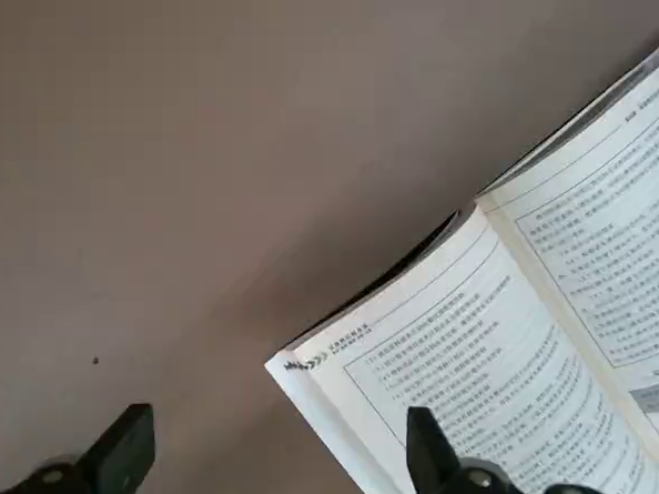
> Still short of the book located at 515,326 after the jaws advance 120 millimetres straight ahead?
no
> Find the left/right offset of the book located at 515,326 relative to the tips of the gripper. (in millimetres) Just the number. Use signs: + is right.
125
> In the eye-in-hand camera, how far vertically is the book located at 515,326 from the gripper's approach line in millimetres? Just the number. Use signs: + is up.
9
